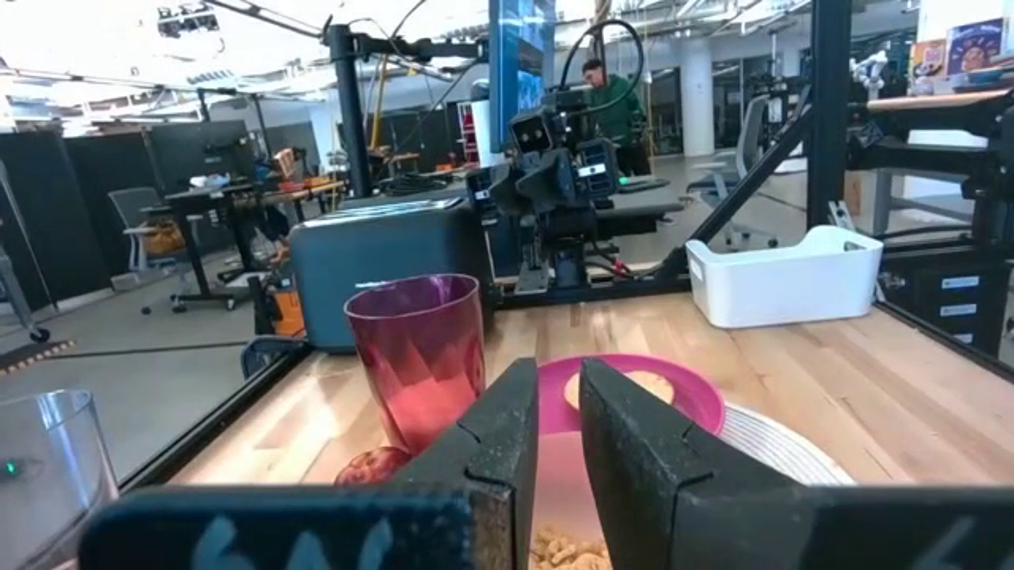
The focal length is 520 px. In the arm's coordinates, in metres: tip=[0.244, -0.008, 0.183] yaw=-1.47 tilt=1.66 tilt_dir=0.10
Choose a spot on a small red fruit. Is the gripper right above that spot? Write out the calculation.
Small red fruit: at (371, 467)
Going straight down, the gripper lands: below the picture
Gap right in the picture ≈ -0.113 m
Gap up in the picture ≈ 0.174 m
Picture right, in the arm's axes = (cos(yaw), sin(yaw)) = (cos(-1.47), sin(-1.47)) = (0.101, -0.995)
Picture up, in the arm's axes = (-sin(yaw), cos(yaw)) = (0.995, 0.101)
Move = gap right · picture right + gap up · picture up = -0.113 · (0.101, -0.995) + 0.174 · (0.995, 0.101) = (0.162, 0.130) m
Goal = tip + move = (0.244, -0.008) + (0.162, 0.130) = (0.406, 0.122) m
Distance to move = √(0.162² + 0.130²) = 0.208 m
Lined up (within 0.02 m)? 0.208 ≥ 0.02, so no
